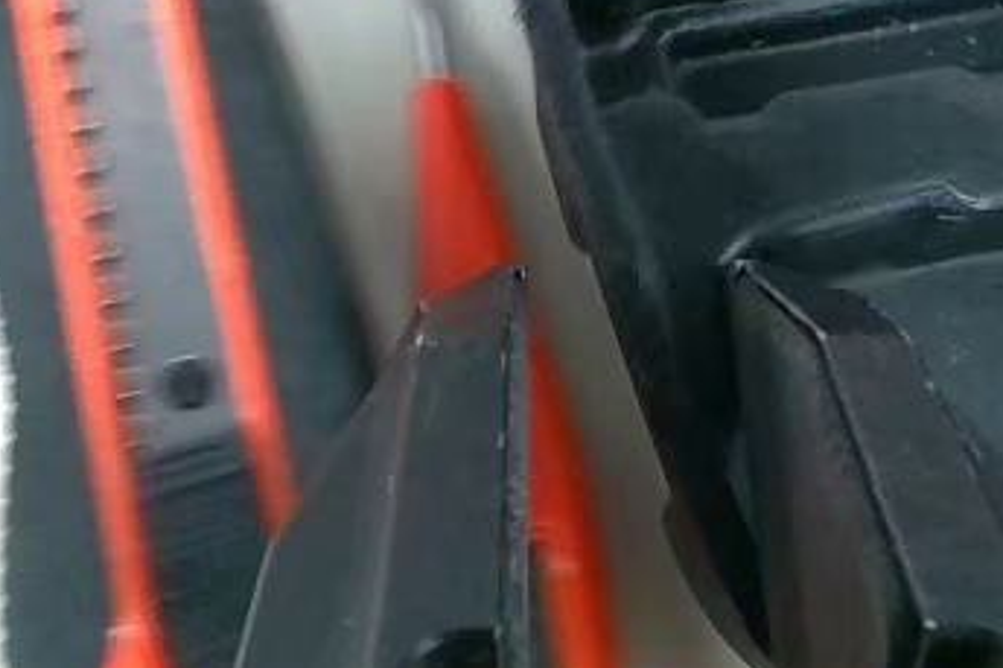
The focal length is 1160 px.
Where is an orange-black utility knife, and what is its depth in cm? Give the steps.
Position in the image: (182, 331)
Opposite edges: (2, 312), (348, 289)
Span in the image = sqrt((348 - 2)^2 + (312 - 289)^2) = 347 px
Real span ≈ 3.2 cm
Depth = focal length * real span / span in the image = 1160 * 3.2 / 347 = 10.7 cm
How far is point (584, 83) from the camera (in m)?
0.106
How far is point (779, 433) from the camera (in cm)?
8.4
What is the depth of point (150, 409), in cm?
10.4
